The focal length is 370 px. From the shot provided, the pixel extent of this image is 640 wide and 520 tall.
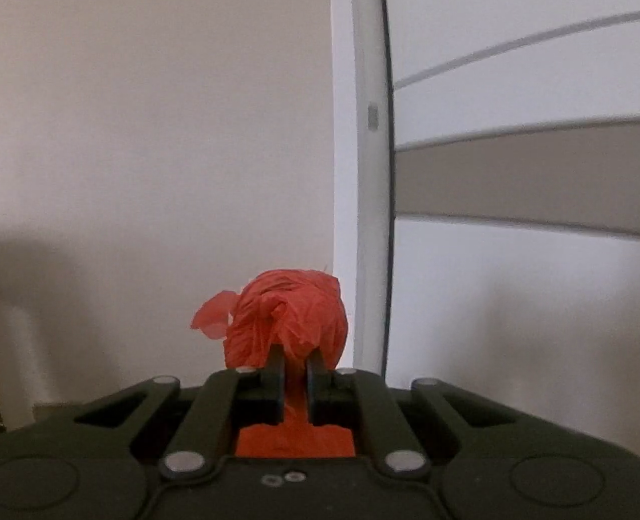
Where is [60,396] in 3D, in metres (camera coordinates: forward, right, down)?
(0.390, -0.354, 0.187)

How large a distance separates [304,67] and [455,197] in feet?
0.971

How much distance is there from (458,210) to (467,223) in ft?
0.066

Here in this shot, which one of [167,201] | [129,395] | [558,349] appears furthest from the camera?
[167,201]

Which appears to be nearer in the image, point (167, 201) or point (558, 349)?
point (558, 349)

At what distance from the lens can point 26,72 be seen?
1.097 ft

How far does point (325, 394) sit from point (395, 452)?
0.038 m

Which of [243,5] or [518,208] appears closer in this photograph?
[518,208]

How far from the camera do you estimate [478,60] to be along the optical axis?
33.5 cm

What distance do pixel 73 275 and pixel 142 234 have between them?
0.108 metres

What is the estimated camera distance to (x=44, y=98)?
0.353m

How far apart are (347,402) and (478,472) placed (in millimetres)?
45

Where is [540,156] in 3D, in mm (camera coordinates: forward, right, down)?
(287, 204, -96)

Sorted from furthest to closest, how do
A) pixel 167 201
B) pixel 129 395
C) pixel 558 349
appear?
pixel 167 201
pixel 558 349
pixel 129 395

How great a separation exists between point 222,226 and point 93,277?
7.30 inches

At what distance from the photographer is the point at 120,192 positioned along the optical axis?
1.358 ft

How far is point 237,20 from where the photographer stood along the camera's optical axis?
0.451 meters

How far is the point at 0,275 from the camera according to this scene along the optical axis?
0.347 meters

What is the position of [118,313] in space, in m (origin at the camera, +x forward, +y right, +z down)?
(0.425, -0.261, 0.069)

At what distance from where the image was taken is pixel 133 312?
0.434m

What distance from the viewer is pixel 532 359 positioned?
30.1 cm

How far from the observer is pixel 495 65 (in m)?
0.316
